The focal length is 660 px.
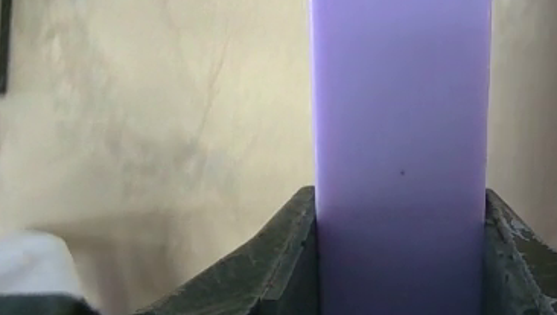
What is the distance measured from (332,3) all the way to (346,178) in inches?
1.16

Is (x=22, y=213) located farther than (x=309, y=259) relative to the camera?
Yes

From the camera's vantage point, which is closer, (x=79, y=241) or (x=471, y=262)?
(x=471, y=262)

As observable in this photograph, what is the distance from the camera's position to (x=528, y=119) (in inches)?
6.73

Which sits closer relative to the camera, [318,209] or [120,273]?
[318,209]

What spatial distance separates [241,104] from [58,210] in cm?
25.1

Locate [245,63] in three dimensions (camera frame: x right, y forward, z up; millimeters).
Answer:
(-12, 273, 38)

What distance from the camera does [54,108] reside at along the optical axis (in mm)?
454

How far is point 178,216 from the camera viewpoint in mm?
348

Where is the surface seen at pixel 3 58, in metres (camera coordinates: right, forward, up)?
(-0.188, 0.503, 0.071)

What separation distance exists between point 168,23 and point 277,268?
23.8cm

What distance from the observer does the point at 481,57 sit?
10.3 centimetres

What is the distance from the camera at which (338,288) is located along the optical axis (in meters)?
0.119

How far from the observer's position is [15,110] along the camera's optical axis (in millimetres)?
517

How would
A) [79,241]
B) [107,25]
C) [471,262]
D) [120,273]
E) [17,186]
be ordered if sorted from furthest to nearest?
[17,186] → [79,241] → [120,273] → [107,25] → [471,262]

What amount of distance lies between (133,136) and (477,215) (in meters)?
0.283

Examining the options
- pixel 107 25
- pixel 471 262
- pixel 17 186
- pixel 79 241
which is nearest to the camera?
pixel 471 262

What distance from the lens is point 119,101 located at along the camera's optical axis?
0.374m

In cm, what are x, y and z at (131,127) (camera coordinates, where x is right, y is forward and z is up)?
(-7.5, 37.0, 1.7)

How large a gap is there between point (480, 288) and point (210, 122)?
20.3 cm

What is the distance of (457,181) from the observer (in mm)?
110

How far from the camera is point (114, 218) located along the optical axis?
1.352 ft

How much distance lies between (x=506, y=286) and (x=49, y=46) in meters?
0.396
